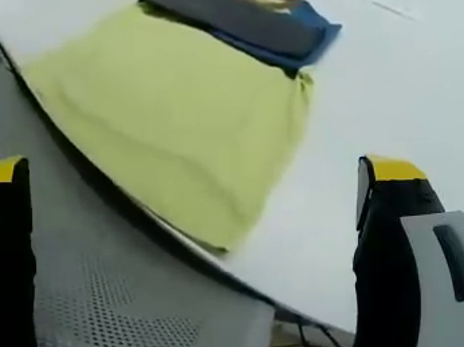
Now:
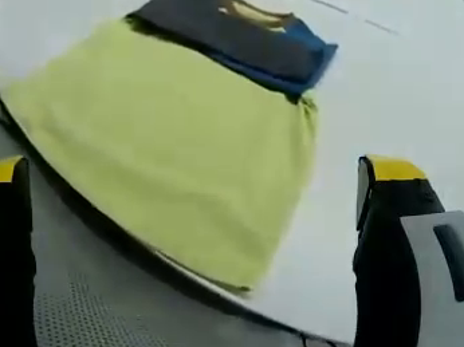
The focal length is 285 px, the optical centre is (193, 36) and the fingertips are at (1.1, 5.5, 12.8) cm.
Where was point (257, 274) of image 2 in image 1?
[237, 237]
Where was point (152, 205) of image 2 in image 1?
[145, 167]
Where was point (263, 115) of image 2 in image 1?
[259, 89]
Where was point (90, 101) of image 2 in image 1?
[99, 76]
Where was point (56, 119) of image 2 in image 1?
[68, 92]
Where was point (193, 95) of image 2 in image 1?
[194, 70]
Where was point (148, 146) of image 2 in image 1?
[147, 114]
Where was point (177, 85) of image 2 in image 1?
[180, 60]
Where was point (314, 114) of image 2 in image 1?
[310, 88]
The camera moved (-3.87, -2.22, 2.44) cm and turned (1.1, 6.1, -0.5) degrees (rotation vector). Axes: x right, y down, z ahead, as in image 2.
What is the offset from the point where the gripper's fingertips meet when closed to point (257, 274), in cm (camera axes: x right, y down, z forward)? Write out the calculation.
In image 1: (237, 237)
Lens distortion: too large to triangulate
Estimated depth ≈ 17.1 cm
Right of the camera ≈ 5.4 cm
Down from the camera ≈ 20.0 cm
Offset = (right, down, depth) - fingertips = (5.4, 20.0, 17.1) - (1.1, 5.5, 12.8) = (4.3, 14.5, 4.3) cm
Would closing now pinch that exact spot? no
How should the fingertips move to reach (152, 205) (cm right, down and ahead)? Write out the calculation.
In image 1: (145, 167)
Lens distortion: large, but it mostly cancels out here
With the camera's turn undone = (145, 167) rotated by (-1.1, -6.1, 0.5) degrees = (111, 176)
Parallax in x = 111 - 152 = -41 px
Pixels from centre = 111 - 193 = -82 px
Depth = (focal length * move right - pixels from centre * move ahead) / parallax = (285 * (-3.87) - (-82) * 2.44) / (-41) = (-1102.95 - (-200.08)) / (-41) = -902.87 / (-41) = 22.0 cm
Right of the camera ≈ -3.7 cm
Down from the camera ≈ 15.1 cm
Offset = (right, down, depth) - fingertips = (-3.7, 15.1, 22.0) - (1.1, 5.5, 12.8) = (-4.8, 9.6, 9.2) cm
Would closing now pinch that exact spot? no
